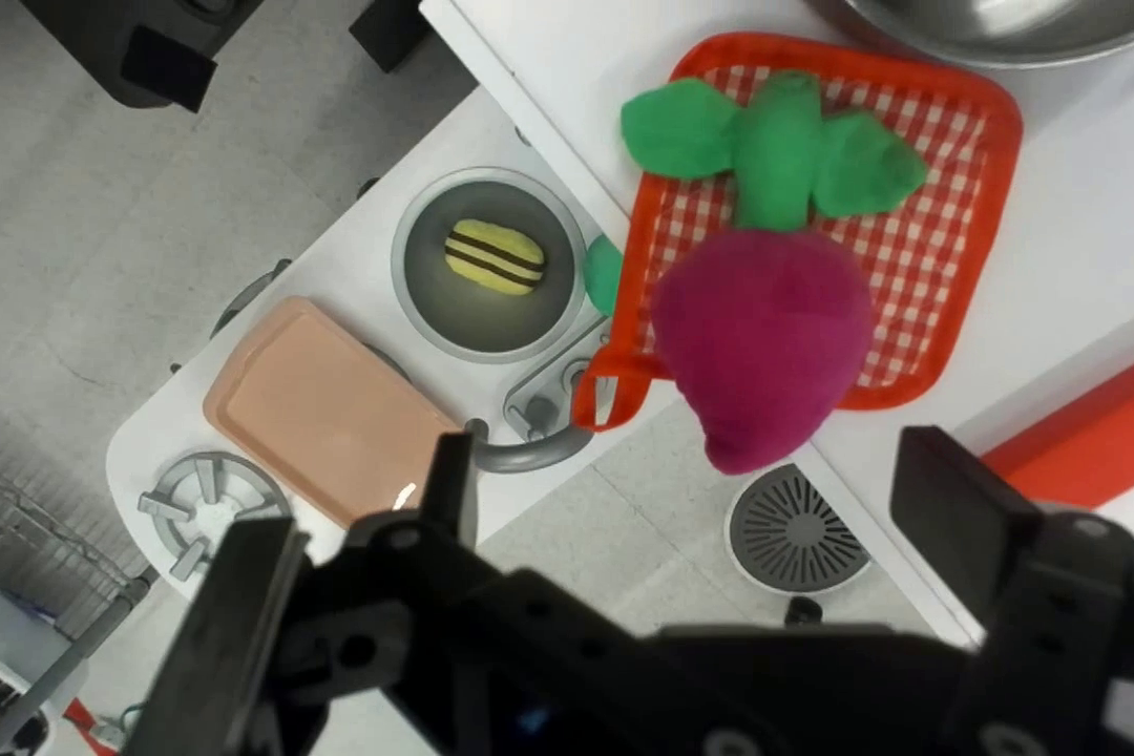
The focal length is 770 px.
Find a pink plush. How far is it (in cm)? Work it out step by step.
Pixel: (763, 308)
Edge pixels: (720, 234), (816, 427)
Apparent size = sqrt((816 - 720)^2 + (427 - 234)^2) = 216 px
Physical size ≈ 5.9 cm
Distance = focal length * physical size / apparent size = 770 * 5.9 / 216 = 21.0 cm
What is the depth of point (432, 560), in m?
0.11
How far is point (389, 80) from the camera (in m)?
1.02
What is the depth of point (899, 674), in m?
0.09
